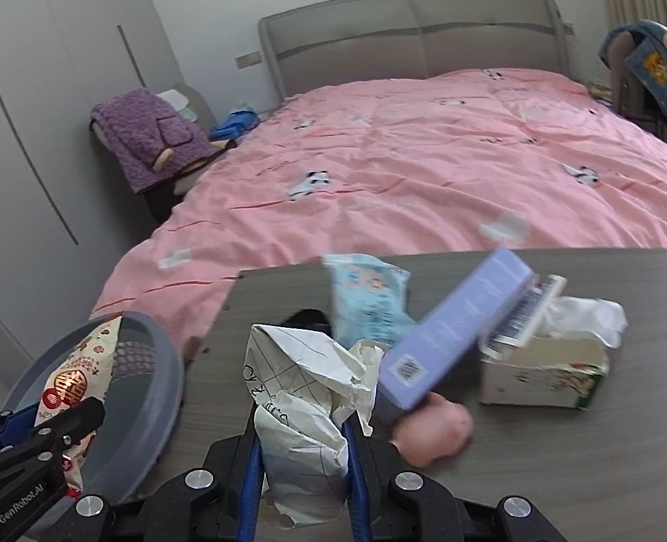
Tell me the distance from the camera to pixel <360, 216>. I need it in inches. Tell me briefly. 23.0 inches or so.
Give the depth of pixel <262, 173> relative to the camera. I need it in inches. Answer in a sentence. Pixel <262, 173> sits about 36.1 inches away.
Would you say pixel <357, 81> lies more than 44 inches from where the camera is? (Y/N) Y
